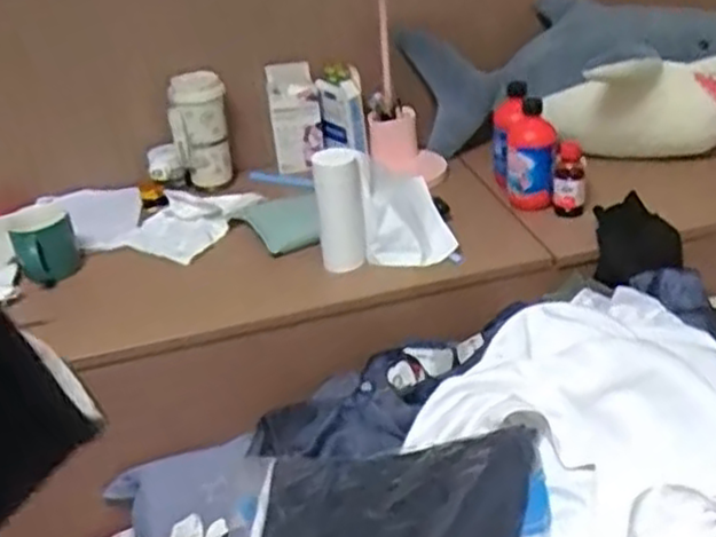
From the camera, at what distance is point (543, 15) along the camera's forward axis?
148.5 centimetres

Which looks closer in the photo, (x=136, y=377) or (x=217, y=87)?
(x=136, y=377)

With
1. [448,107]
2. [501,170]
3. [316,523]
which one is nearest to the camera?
[316,523]

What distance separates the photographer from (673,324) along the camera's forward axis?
97.2 cm

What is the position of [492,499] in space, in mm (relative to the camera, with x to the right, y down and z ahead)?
(121, 208, 737)

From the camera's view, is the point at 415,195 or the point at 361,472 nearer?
the point at 361,472

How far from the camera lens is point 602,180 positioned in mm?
1340

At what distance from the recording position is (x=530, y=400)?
85.7cm

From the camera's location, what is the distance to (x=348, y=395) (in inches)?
38.13

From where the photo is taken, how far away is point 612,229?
1.16m

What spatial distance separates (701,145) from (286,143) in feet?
2.23

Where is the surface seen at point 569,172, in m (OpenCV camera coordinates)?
(0.306, -0.139, 1.194)

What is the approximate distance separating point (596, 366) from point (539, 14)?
33.64 inches

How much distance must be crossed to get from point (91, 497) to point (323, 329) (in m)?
0.39

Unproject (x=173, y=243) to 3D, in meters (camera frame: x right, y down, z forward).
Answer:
(-0.279, -0.038, 1.271)

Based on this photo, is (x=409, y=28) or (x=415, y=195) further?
(x=409, y=28)

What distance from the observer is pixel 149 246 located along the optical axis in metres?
1.26

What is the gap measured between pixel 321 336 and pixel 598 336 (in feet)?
1.17

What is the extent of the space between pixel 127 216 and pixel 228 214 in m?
0.20

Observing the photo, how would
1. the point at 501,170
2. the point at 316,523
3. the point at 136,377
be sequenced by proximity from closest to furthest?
the point at 316,523, the point at 136,377, the point at 501,170

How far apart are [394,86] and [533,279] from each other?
17.47 inches

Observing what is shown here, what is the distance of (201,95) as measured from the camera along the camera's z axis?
1.28 m

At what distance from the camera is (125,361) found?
40.65 inches
